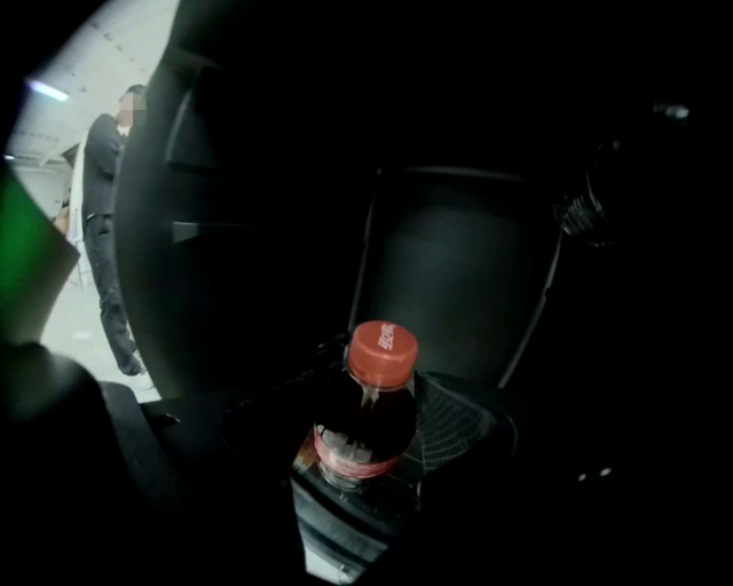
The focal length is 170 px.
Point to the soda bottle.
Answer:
(381,355)

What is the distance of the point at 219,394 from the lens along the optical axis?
0.497 feet

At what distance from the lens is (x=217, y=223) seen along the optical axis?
12.1cm
